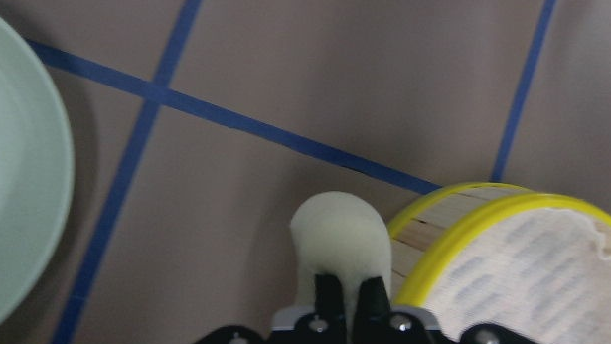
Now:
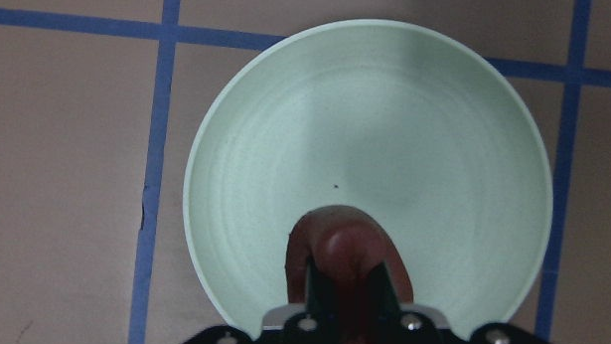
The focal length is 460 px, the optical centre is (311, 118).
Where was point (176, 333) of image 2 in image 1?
out of view
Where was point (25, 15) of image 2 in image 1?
out of view
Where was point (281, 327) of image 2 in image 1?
on the gripper
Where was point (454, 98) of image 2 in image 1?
[3, 82]
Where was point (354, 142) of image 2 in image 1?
out of view
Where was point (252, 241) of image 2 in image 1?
out of view
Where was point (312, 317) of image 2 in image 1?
on the gripper
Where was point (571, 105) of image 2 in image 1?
[145, 123]
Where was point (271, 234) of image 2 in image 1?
out of view
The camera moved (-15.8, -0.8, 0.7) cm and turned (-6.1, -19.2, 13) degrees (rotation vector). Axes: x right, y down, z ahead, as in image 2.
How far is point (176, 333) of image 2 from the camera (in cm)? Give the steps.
Same point in image 1: out of view, so can't triangulate
Estimated depth ~ 27.5 cm
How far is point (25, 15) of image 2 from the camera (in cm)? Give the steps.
Same point in image 1: out of view, so can't triangulate
Estimated depth ~ 27.0 cm
